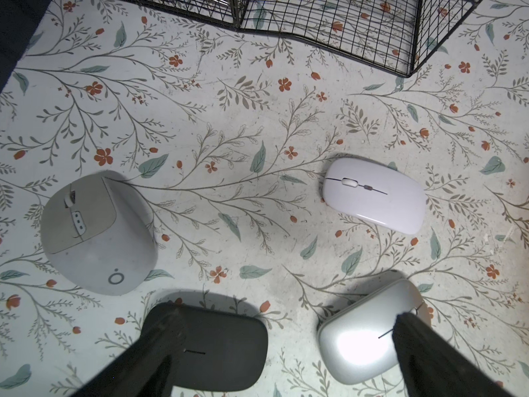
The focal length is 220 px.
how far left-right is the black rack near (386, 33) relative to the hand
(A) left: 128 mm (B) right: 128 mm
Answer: B
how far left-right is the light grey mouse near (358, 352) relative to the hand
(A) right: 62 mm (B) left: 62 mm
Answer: A
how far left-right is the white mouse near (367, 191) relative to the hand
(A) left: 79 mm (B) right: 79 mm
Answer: B
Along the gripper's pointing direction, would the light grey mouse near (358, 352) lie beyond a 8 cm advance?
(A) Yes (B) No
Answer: B
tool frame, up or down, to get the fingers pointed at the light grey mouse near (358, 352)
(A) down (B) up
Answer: A
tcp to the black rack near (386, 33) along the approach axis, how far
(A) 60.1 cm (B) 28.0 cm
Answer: B
